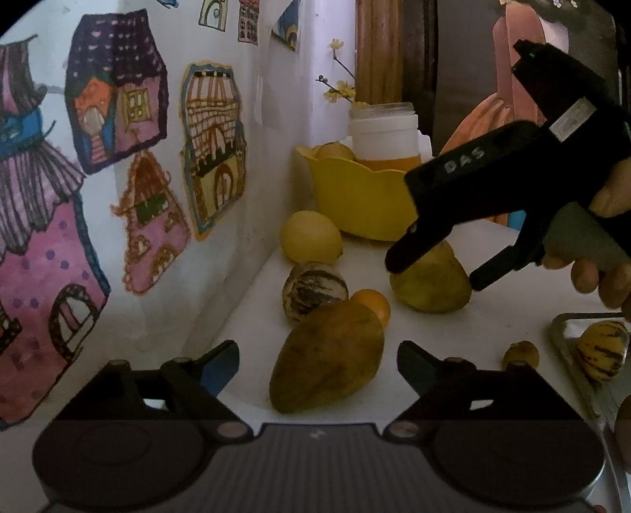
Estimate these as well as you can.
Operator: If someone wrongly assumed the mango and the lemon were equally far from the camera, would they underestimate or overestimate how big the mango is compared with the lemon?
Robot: Overestimate.
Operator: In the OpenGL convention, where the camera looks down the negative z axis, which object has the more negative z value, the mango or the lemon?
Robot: The lemon.
